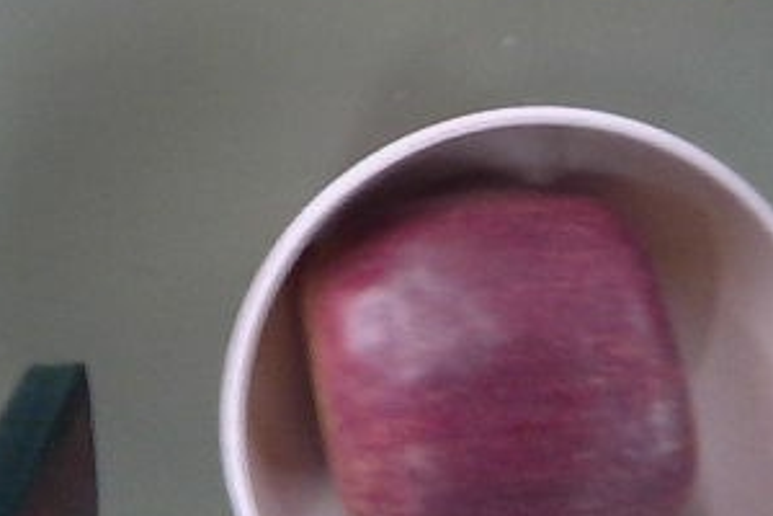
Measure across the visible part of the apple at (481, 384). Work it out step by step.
Actual size: about 6.7 cm
Endpoints: (317, 413), (675, 350)
Apparent size = sqrt((675 - 317)^2 + (413 - 350)^2) = 364 px
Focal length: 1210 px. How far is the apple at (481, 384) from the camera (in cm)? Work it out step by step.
Distance = focal length * actual size / apparent size = 1210 * 6.7 / 364 = 22.3 cm
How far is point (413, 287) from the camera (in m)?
0.220
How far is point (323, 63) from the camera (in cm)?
27.3
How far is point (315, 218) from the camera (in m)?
0.221
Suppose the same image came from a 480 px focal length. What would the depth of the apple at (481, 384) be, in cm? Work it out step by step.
Distance = focal length * actual size / apparent size = 480 * 6.7 / 364 = 8.8 cm
